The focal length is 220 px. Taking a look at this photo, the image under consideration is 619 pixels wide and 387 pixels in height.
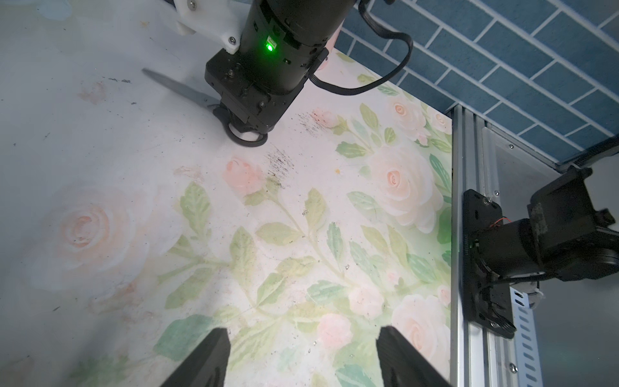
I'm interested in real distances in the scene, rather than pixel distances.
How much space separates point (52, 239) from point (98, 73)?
177 millimetres

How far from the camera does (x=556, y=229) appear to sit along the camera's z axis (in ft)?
0.77

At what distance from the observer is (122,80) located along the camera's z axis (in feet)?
0.81

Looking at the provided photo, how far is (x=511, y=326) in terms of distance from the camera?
10.92 inches

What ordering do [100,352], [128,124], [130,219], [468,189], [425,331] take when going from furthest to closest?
1. [468,189]
2. [425,331]
3. [128,124]
4. [130,219]
5. [100,352]

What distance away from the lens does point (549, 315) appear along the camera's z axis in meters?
0.32

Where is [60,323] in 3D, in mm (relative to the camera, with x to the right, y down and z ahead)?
(-184, 84, 163)

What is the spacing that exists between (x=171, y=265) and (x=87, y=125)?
0.527ft

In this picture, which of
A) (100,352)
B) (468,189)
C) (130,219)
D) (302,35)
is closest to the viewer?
(302,35)

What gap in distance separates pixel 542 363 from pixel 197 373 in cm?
44.2

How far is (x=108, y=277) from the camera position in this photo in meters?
0.18

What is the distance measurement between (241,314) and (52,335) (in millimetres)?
135

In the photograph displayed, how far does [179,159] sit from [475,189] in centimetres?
44.9

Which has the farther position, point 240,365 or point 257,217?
point 257,217

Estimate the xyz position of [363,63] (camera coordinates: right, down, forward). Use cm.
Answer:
(12.2, -26.8, 44.1)

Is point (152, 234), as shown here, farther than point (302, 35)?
Yes

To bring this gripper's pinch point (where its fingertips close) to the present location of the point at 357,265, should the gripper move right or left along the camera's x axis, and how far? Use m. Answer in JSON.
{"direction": "right", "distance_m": 0.063}

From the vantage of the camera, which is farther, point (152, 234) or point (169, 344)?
point (152, 234)

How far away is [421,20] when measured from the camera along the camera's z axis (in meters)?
0.38

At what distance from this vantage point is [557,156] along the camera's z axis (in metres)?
0.48

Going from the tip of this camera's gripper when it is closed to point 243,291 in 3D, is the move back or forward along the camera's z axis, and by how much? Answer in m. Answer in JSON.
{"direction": "forward", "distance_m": 0.114}

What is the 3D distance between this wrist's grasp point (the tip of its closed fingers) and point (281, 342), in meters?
0.13

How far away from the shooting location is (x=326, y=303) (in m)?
0.23

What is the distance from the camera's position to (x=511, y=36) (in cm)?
36.0

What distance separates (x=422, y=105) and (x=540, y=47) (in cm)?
18.1

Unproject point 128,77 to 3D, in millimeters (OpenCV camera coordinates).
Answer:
(-203, -137, 251)

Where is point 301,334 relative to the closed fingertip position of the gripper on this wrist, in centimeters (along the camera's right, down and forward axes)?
(-0.2, 6.9, 11.7)
